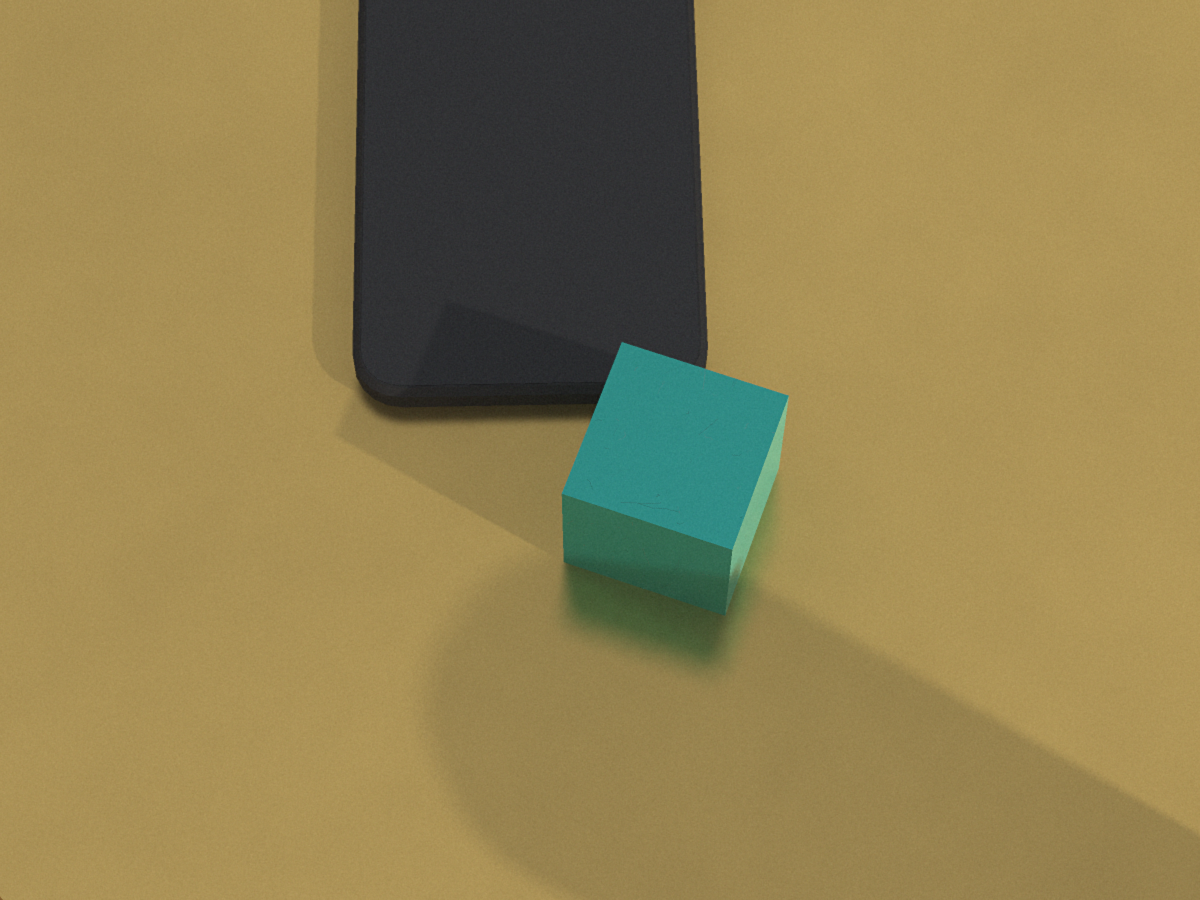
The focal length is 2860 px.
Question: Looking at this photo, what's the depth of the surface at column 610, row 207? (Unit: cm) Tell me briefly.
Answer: Roughly 63.0cm.

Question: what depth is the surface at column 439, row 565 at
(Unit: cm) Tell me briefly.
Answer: 60.3cm, roughly.

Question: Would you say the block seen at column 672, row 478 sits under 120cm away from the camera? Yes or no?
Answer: Yes.

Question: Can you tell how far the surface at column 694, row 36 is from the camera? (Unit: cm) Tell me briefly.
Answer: Looks like 65.0cm.

